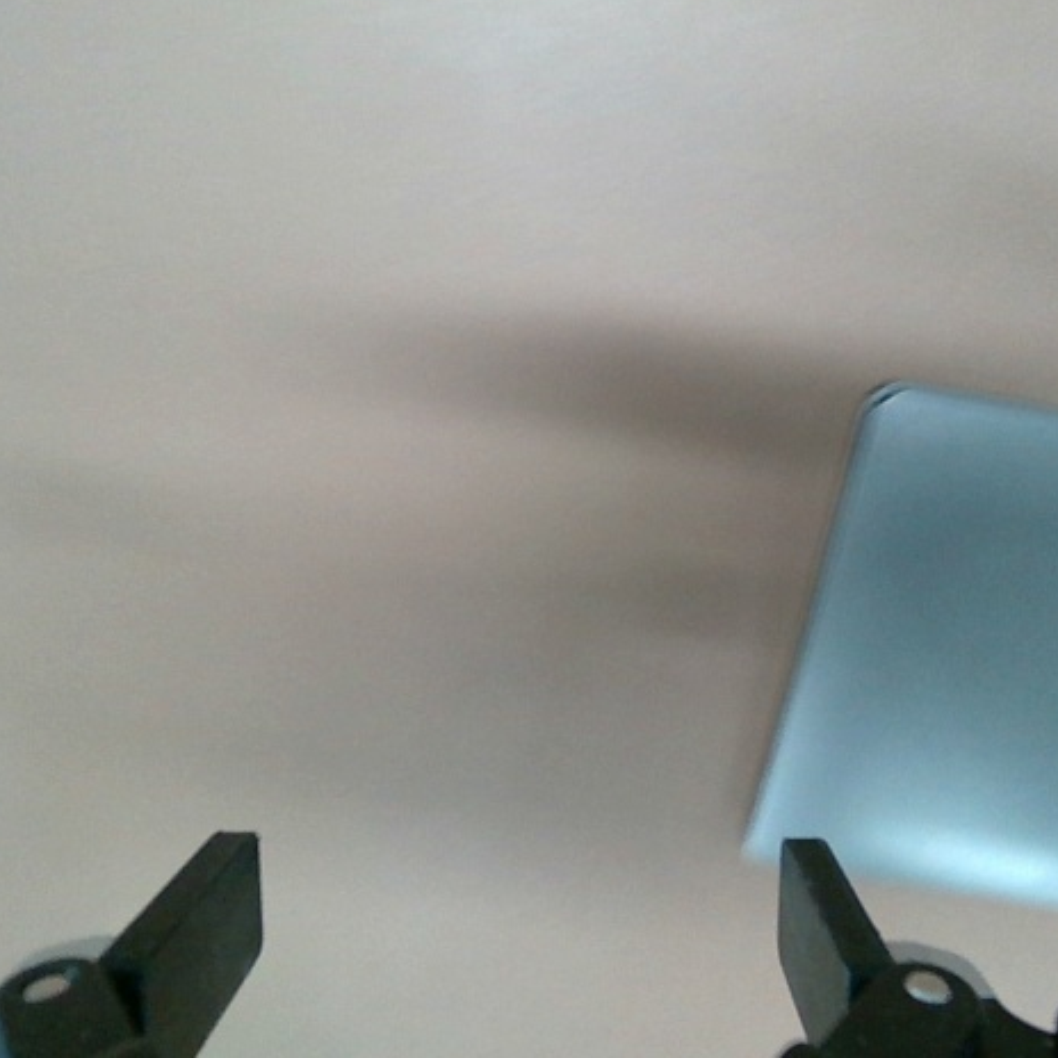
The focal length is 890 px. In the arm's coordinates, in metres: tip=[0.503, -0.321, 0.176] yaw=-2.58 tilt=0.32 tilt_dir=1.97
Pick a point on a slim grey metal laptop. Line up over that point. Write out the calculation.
Slim grey metal laptop: at (1045, 698)
Going straight down, the gripper lands at: (574, 496)
Error right in the image ≈ 0.183 m
Error up in the image ≈ -0.082 m
Image right, in the arm's axes = (cos(yaw), sin(yaw)) = (cos(-2.58), sin(-2.58)) = (-0.846, -0.533)
Image up, in the arm's axes = (-sin(yaw), cos(yaw)) = (0.533, -0.846)
Move = error right × image right + error up × image up = 0.183 × (-0.846, -0.533) + (-0.082) × (0.533, -0.846) = (-0.199, -0.028) m
Goal = tip + move = (0.503, -0.321) + (-0.199, -0.028) = (0.304, -0.349) m
Distance to move = √((-0.199)² + (-0.028)²) = 0.201 m
Already lined up (within 0.02 m)? 0.201 ≥ 0.02, so no
